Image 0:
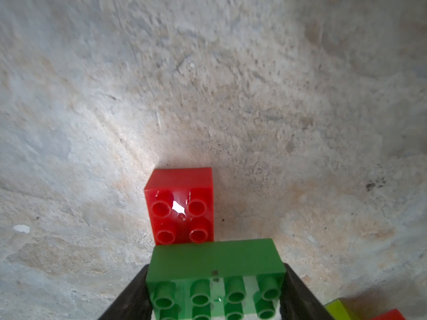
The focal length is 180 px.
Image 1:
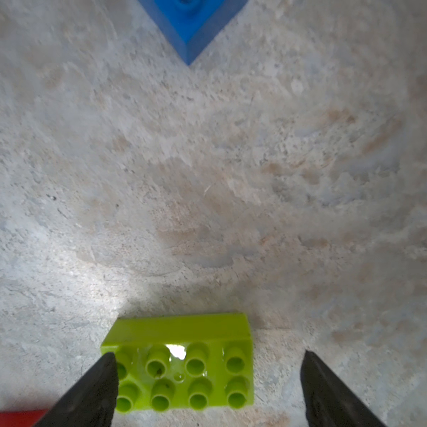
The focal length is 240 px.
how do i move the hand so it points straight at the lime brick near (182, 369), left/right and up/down 1.1 centimeters to the left; 1.0 centimeters down.
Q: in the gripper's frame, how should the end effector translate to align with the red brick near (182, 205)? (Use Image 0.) 1.4 centimeters to the left; 3.7 centimeters up.
